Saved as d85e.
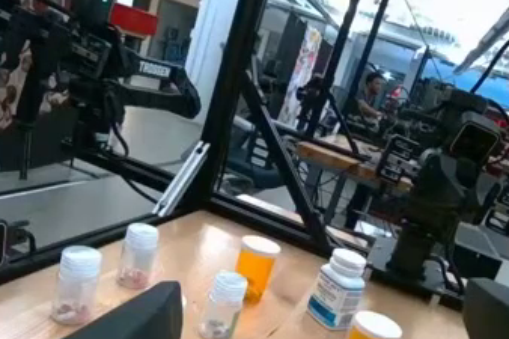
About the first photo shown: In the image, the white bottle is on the right.
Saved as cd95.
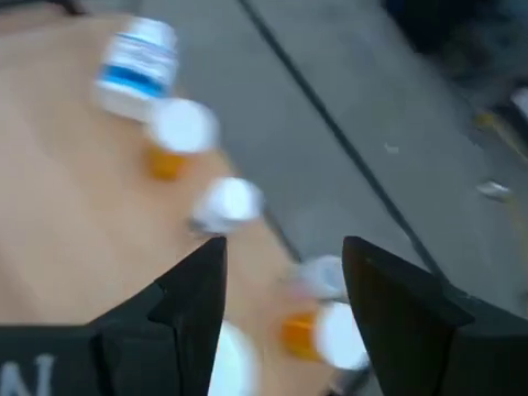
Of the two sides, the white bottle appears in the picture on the left.
